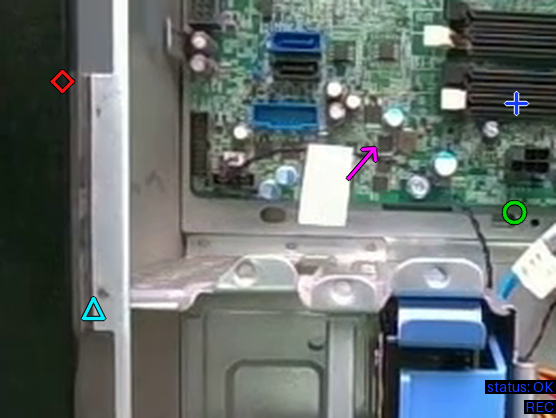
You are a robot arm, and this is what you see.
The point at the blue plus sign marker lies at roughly 292 millimetres from the camera.
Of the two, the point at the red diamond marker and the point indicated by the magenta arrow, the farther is the point indicated by the magenta arrow.
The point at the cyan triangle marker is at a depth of 157 millimetres.
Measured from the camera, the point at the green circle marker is 307 millimetres away.
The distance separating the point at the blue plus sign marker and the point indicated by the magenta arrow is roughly 53 millimetres.
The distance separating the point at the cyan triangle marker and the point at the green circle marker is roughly 193 millimetres.
